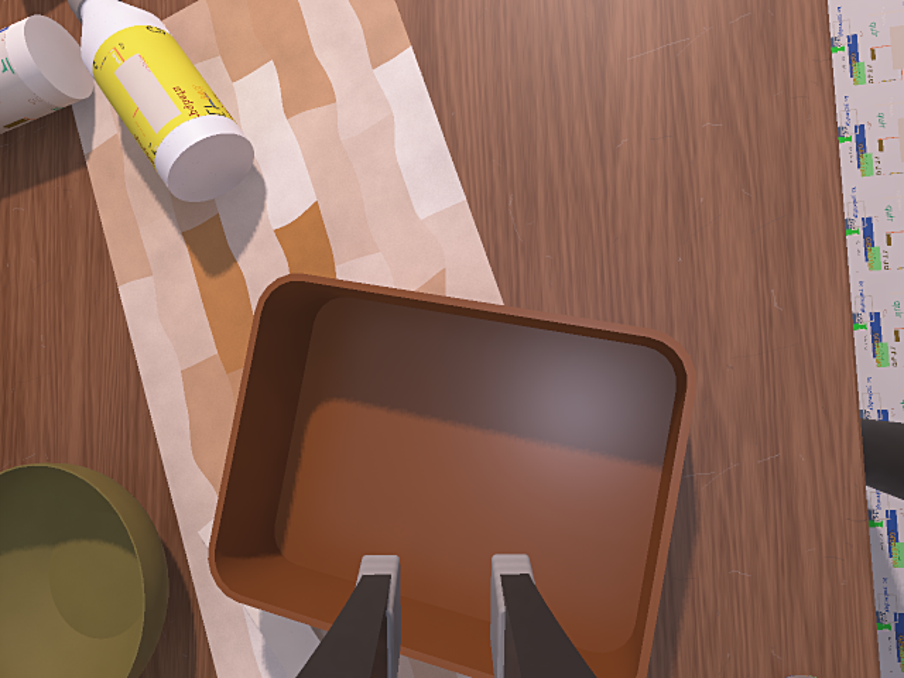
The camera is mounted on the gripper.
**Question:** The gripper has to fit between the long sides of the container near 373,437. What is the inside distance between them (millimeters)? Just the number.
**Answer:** 161

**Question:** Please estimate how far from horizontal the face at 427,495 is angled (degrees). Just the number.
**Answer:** 0

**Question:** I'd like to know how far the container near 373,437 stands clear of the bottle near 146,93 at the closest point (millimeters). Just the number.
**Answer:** 99

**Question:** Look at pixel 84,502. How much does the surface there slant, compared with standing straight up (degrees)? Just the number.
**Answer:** 61

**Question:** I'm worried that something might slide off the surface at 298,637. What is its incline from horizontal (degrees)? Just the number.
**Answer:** 0

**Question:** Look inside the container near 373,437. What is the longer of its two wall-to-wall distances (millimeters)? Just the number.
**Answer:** 211

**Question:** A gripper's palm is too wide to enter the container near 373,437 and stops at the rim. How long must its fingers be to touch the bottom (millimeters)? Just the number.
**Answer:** 59

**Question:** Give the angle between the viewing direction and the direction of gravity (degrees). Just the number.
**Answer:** 16

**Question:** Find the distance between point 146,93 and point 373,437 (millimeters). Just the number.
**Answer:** 238

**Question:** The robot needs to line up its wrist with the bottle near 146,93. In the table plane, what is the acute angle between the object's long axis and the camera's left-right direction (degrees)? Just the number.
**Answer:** 52

